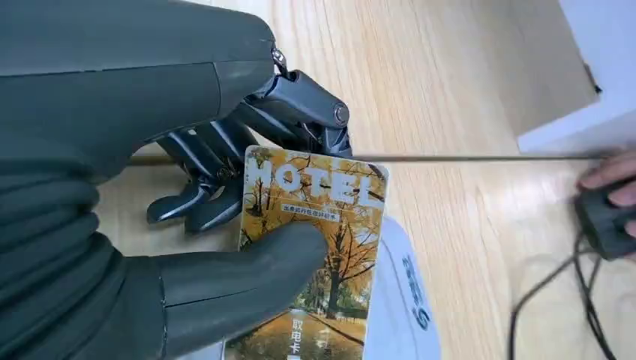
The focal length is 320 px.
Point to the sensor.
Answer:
(400, 301)

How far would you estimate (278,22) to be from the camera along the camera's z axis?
19.9 centimetres

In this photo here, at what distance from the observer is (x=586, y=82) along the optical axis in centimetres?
33.7

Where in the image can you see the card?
[352, 259]

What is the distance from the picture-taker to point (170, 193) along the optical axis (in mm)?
149

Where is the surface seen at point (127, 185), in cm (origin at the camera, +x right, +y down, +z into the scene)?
(-8.8, 0.2, 14.3)

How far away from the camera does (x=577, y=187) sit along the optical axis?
29.0cm

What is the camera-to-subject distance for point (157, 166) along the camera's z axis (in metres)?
0.151

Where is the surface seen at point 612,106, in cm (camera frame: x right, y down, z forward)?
(19.1, -5.0, 21.0)

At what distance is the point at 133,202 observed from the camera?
0.467 ft

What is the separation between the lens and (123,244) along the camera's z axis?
136 mm

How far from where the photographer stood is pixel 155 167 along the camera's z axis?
0.493 ft
